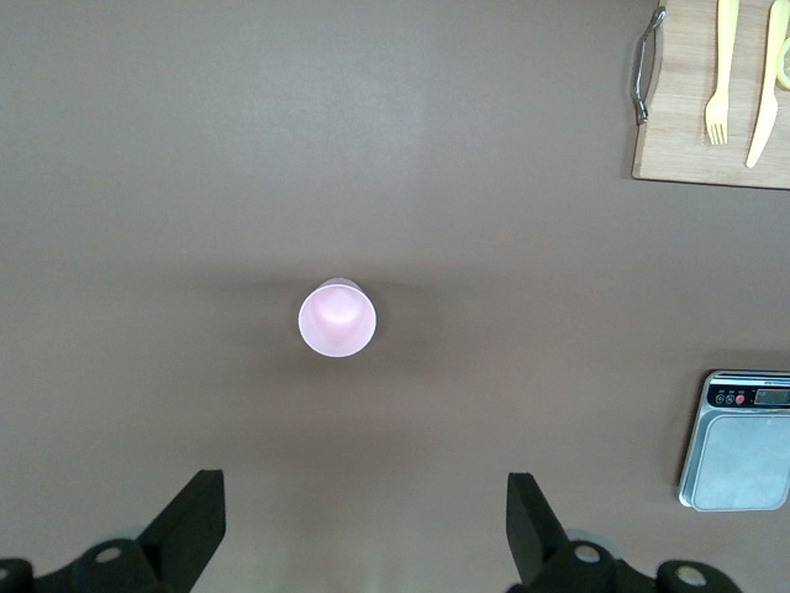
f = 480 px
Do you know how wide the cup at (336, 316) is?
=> 8.5 cm
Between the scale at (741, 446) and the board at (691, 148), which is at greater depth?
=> the scale
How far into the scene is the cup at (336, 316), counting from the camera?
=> 55.0 cm
